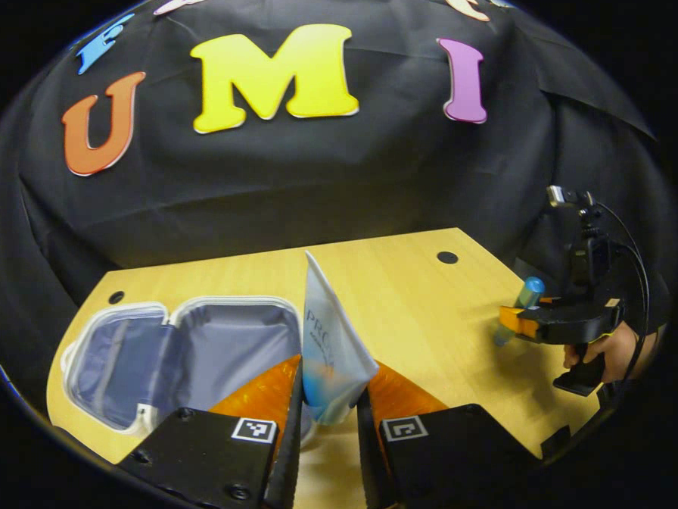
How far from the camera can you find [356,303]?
0.412m

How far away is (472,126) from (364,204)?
14.88 inches

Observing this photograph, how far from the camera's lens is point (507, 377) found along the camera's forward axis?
24.5cm

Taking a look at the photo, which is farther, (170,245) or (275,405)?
(170,245)

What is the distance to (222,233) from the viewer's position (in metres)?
0.489

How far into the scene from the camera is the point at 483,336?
32.1cm

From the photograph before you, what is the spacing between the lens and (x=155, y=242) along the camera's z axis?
0.452 meters

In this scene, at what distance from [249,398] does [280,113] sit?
49.2cm

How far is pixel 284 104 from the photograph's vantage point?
1.227 feet

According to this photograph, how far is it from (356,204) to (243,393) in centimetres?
48.8

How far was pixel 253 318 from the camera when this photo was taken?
34.9 centimetres

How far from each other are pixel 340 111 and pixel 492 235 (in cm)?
60.2

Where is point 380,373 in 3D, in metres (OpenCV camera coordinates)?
(0.023, 0.073, 0.113)

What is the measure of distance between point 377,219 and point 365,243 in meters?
0.074

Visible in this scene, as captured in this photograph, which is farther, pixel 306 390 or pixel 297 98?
pixel 297 98

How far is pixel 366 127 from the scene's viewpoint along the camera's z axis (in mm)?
429

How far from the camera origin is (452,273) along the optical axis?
470mm

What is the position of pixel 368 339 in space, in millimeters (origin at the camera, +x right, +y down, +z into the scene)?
(46, 147, 342)

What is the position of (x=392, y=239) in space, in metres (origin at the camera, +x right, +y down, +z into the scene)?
(0.134, -0.042, 0.590)

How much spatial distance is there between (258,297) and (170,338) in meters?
0.154

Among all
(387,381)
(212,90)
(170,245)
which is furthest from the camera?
(170,245)

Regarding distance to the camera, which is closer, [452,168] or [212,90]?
[212,90]

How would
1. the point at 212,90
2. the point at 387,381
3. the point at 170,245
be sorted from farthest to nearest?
the point at 170,245 → the point at 212,90 → the point at 387,381
